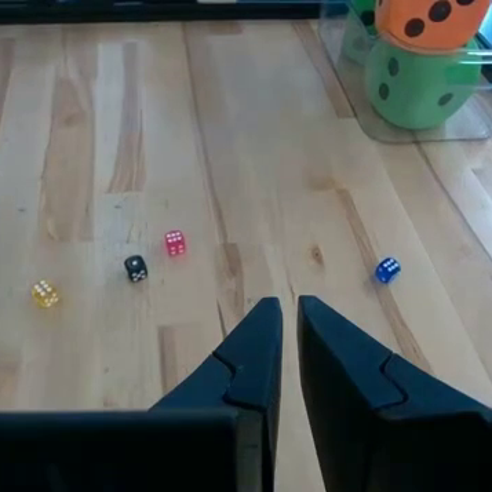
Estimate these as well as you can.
would 42 cm of forward travel leave the gripper short of the orange die near (430, 26) Answer: No.
Is the orange die near (430, 26) left or right of the robot hand? Answer: Right.
How far off is the pink die near (172, 236) from the hand's fingertips? Answer: Around 25.0 cm.
How far left/right must the TCP travel to sit in line with the yellow die near (44, 295)? Answer: Left by 15.7 cm.
Is the gripper more to the left than the blue die near (387, 269) is? Answer: Yes.
Relative to my gripper, is the small black die near (137, 268) on the left or the right? Answer: Left.
If the gripper moves 8.8 cm in the direction it points, is it still short of the blue die near (387, 269), or not? Answer: Yes.
